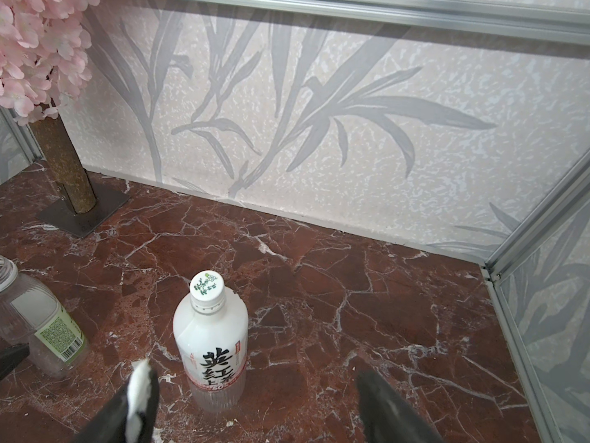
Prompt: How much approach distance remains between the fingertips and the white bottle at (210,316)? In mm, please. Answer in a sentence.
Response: In the gripper's forward direction, the gap from the tips to the white bottle at (210,316) measures 124 mm.

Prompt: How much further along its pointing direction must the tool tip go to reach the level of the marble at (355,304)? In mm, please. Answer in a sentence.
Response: In the pointing direction, the distance still to close between the jaws and the marble at (355,304) is 323 mm.

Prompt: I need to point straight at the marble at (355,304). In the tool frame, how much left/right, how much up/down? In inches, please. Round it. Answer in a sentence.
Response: To center the marble at (355,304) on the tool axis, the gripper moves 7 in right and 10 in down.

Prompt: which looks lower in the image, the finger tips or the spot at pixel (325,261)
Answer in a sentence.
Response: The finger tips are lower in the image.

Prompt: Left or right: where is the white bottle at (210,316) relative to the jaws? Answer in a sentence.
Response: In the photo, the white bottle at (210,316) is found to the left of the gripper.

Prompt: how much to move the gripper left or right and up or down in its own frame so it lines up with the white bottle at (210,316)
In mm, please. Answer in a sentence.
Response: The in-plane displacement from the gripper axis to the white bottle at (210,316) amounts to 41 mm left and 92 mm down.

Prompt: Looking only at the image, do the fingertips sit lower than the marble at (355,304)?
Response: Yes.

